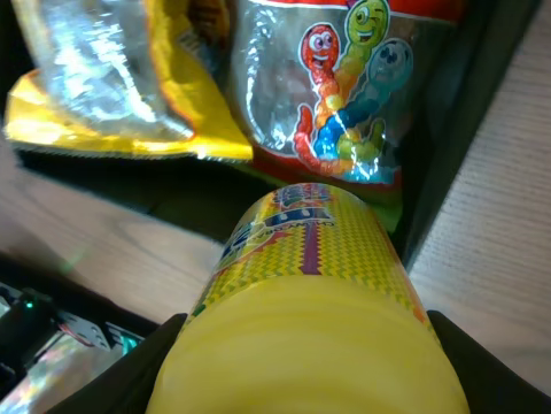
### Tell me the distance from the viewpoint to the surface at (x=88, y=93). Use cm.
Around 14.9 cm.

### Are the camera and the surface at (x=488, y=227) more than 47 cm apart? Write 1 for yes and 0 for no.
0

### Range to the surface at (x=43, y=234)? Use cm.
Around 42.9 cm.

### Are the camera and the surface at (x=404, y=99) separated by more than 18 cm? Write 1 for yes and 0 for no.
0

### At what distance from the camera does the surface at (x=339, y=63) appear? Use cm.
Around 14.0 cm.

### Please estimate how far the surface at (x=488, y=227) lies from the surface at (x=88, y=93). Use cm.
Around 20.3 cm.

### Is the surface at (x=514, y=347) in front of the surface at (x=199, y=269), as seen from the camera? Write 1 for yes and 0 for no.
1

### Between the surface at (x=43, y=234) and the surface at (x=199, y=269), what's the distance? Use cm.
Around 21.0 cm.

